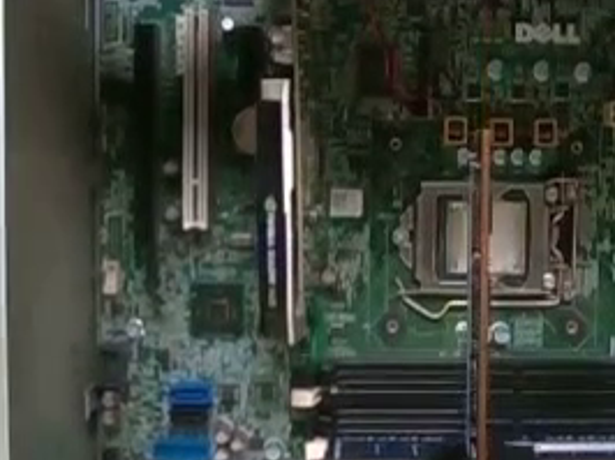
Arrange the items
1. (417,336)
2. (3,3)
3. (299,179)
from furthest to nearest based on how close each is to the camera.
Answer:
(417,336) → (299,179) → (3,3)

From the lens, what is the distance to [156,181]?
37.4 centimetres

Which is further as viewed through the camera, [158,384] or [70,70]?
[158,384]

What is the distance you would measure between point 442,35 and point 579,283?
0.384ft

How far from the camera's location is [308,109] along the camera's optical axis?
373 millimetres

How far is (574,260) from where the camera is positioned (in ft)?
1.204

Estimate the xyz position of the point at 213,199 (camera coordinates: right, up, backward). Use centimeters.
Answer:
(-3.7, 1.2, -37.3)

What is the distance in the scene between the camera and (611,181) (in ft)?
1.207

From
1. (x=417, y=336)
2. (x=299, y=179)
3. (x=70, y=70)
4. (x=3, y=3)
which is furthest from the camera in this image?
(x=417, y=336)

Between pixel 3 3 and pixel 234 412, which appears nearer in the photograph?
pixel 3 3

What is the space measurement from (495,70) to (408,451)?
15.5 cm

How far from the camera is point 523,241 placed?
368mm

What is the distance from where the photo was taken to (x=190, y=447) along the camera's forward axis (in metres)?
0.385

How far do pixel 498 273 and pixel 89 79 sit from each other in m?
0.182

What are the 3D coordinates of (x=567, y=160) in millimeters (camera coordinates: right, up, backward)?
(107, 29, -368)

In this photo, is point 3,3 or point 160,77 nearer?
point 3,3

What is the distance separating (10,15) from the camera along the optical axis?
0.231 meters

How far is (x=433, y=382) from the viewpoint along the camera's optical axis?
0.374 metres

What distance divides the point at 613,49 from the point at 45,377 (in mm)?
253

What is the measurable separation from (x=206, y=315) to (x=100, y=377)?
1.94 inches

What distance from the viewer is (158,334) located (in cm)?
38.5

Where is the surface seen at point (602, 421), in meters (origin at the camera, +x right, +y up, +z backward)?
(0.121, -0.079, -0.368)

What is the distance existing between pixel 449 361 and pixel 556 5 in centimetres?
15.3
